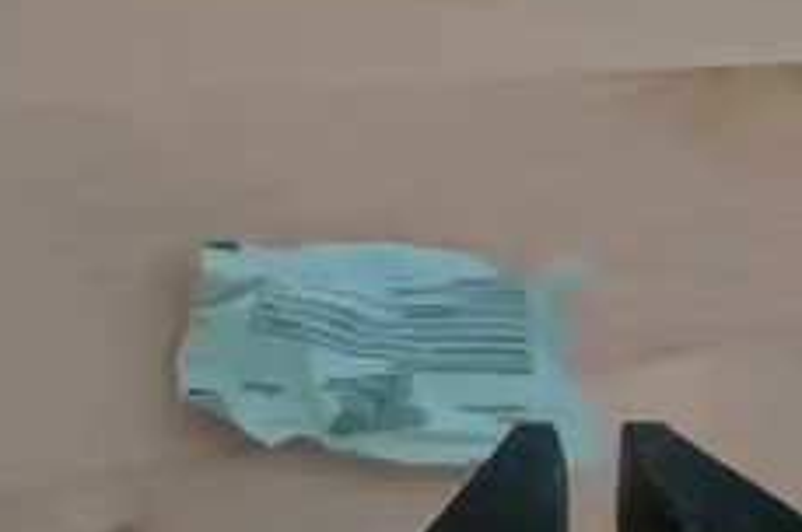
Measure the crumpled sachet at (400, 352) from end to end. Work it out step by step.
Real span ≈ 5.2 cm
Endpoints: (185, 335), (562, 366)
Span in pixels = √((562 - 185)² + (366 - 335)²) = 378 px
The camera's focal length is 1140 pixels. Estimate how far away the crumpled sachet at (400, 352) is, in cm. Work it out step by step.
Depth = focal length · real span / span in pixels = 1140 · 5.2 / 378 = 15.7 cm
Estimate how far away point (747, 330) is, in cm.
17.7
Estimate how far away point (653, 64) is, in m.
0.186
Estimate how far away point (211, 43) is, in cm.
15.2
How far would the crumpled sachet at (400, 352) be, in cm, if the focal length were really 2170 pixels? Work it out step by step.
Depth = focal length · real span / span in pixels = 2170 · 5.2 / 378 = 29.9 cm
